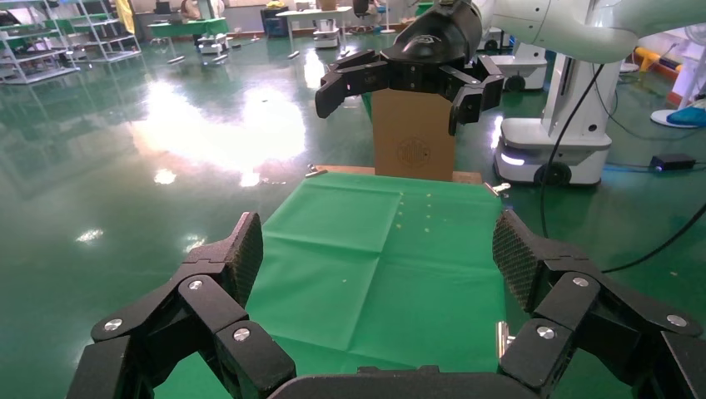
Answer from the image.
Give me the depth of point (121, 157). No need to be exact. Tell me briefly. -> Roughly 2.7m.
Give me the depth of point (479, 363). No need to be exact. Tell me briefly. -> Roughly 0.6m.
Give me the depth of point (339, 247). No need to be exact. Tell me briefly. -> Roughly 0.8m.
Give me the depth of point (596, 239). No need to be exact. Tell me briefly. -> Roughly 1.6m.
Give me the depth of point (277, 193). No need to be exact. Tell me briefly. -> Roughly 2.3m.
